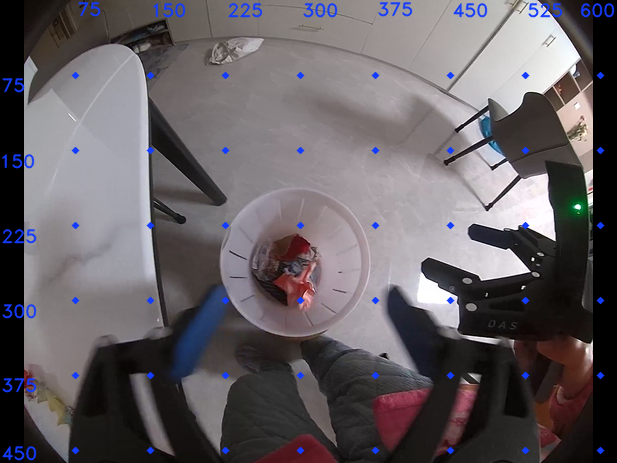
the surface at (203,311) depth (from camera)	8.8 centimetres
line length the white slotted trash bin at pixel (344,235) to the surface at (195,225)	70.7 centimetres
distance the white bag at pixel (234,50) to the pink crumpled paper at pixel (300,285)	152.4 centimetres
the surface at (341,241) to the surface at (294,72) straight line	122.9 centimetres
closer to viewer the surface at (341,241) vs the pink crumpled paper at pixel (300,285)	the surface at (341,241)
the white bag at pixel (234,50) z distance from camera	104.3 centimetres
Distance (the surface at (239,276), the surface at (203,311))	35.0 centimetres
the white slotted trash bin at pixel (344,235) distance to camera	43.2 centimetres
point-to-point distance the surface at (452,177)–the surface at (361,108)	68.9 centimetres
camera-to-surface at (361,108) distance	110.7 centimetres
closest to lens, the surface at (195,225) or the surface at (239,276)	the surface at (239,276)
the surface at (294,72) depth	111.8 centimetres
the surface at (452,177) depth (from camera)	109.6 centimetres
